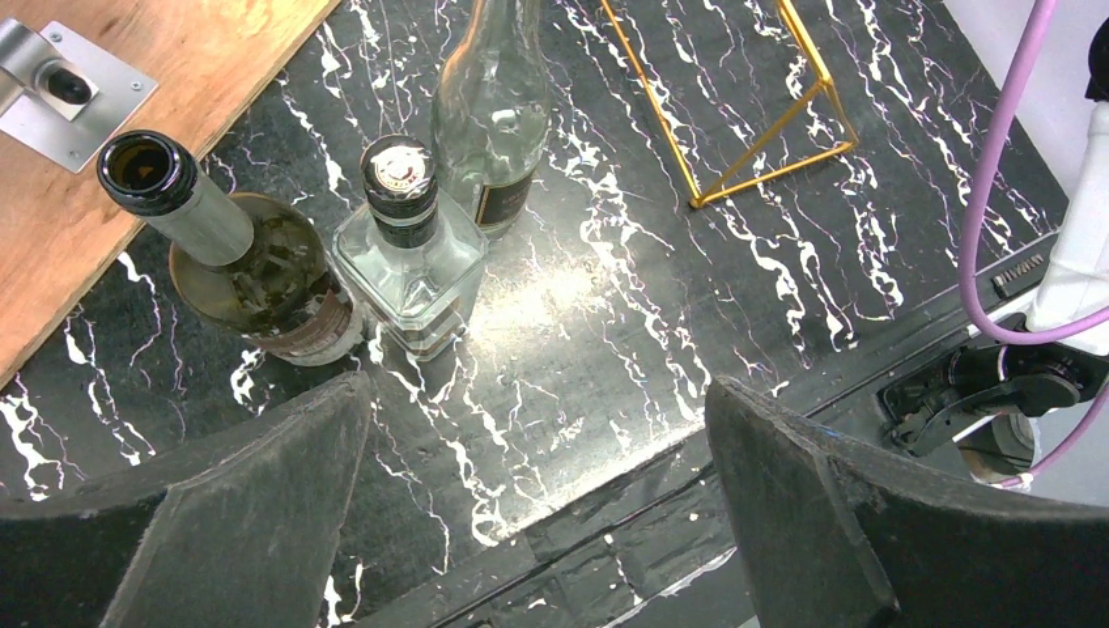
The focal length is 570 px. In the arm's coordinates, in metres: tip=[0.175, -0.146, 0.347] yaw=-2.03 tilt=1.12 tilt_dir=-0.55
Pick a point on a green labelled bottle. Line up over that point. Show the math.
Green labelled bottle: at (255, 281)
Spot straight below the gripper: (468, 431)
Error right in the picture ≈ -0.116 m
Error up in the picture ≈ 0.063 m
Picture right, in the arm's axes = (cos(yaw), sin(yaw)) = (cos(-2.03), sin(-2.03)) = (-0.443, -0.896)
Picture up, in the arm's axes = (-sin(yaw), cos(yaw)) = (0.896, -0.443)
Move = error right × picture right + error up × picture up = -0.116 × (-0.443, -0.896) + 0.063 × (0.896, -0.443) = (0.108, 0.076) m
Goal = tip + move = (0.175, -0.146) + (0.108, 0.076) = (0.283, -0.070) m
Distance to move = √(0.108² + 0.076²) = 0.132 m
Already lined up (within 0.02 m)? 0.132 ≥ 0.02, so no
